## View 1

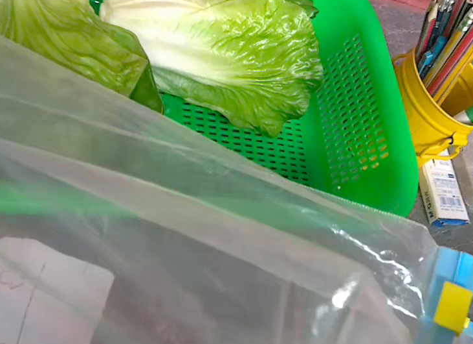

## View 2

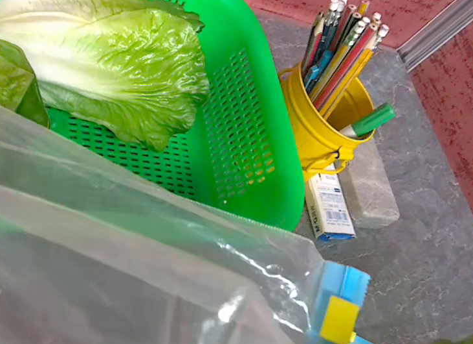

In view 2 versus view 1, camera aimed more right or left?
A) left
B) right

B)

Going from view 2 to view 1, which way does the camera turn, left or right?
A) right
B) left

B)

